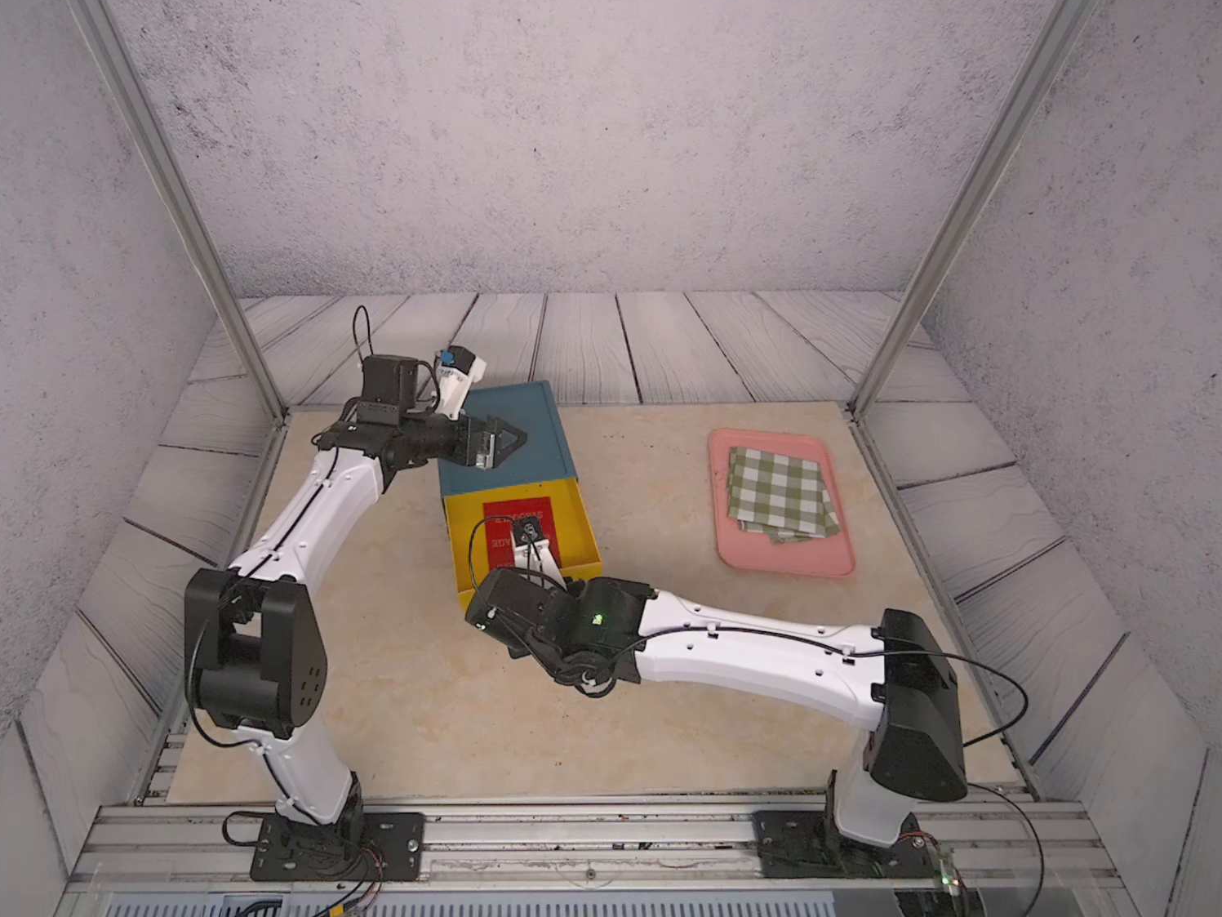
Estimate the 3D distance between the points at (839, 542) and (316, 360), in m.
1.00
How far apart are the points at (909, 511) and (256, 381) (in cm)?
124.5
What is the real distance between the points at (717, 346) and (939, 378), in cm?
36.7
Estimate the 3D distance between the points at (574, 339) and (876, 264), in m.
0.53
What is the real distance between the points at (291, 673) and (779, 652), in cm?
37.2
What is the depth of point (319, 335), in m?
1.14
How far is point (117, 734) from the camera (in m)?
0.69
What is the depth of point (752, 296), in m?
1.09
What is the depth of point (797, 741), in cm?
82.9
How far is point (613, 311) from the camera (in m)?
1.11
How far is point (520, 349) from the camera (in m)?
1.17
